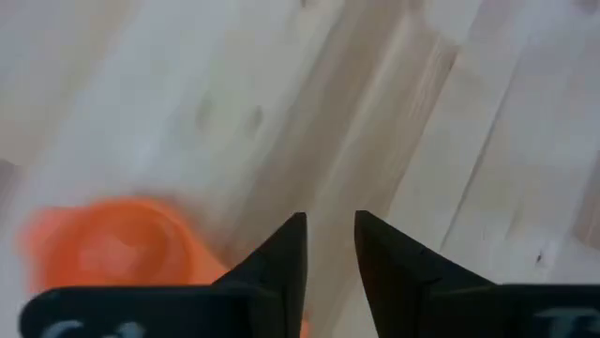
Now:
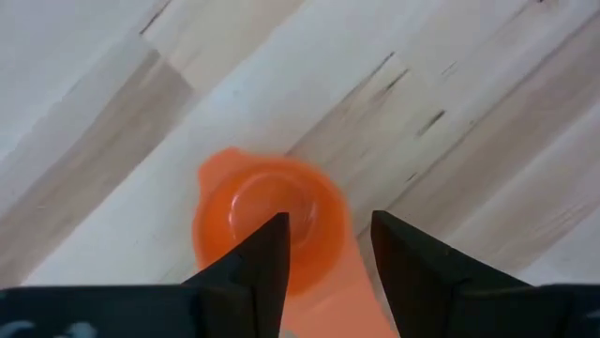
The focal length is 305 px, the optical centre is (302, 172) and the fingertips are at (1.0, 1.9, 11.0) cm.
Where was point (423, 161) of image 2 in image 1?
[258, 159]
